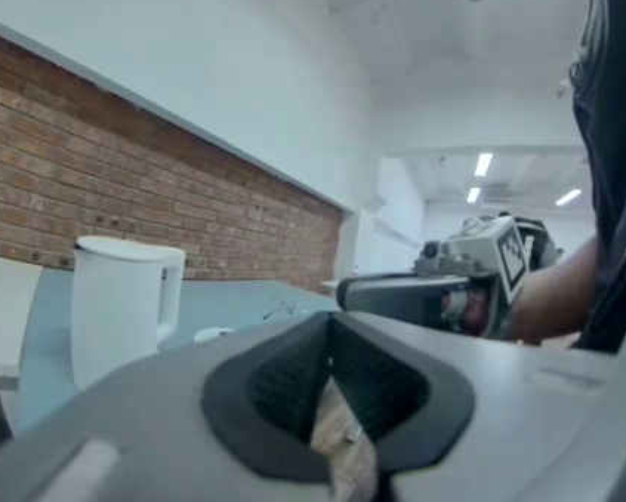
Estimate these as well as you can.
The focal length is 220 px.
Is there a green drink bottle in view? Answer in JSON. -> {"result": false}
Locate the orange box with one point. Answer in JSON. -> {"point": null}
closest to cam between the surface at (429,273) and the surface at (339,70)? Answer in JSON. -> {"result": "surface at (429,273)"}
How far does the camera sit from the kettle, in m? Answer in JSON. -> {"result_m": 0.25}
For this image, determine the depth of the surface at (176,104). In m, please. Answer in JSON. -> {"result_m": 0.66}
